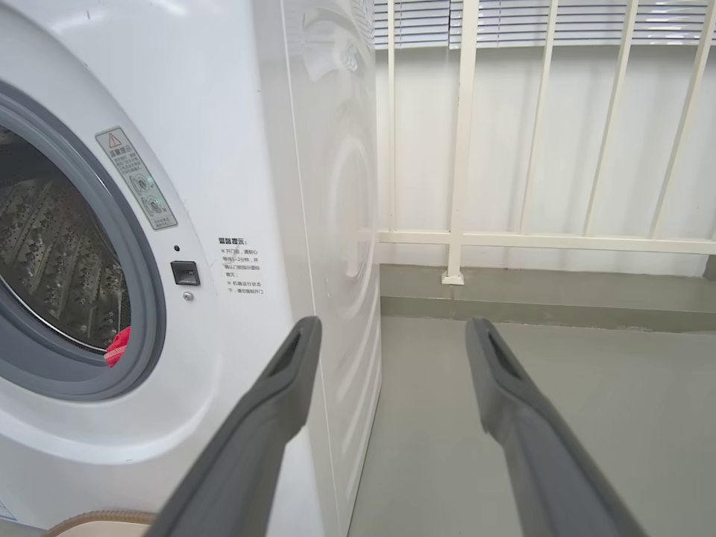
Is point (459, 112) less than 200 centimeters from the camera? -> Yes.
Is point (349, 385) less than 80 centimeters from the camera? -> Yes.
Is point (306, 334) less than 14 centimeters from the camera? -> Yes.
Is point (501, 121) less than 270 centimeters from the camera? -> Yes.
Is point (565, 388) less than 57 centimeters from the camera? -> No.
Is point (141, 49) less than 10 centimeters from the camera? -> No.
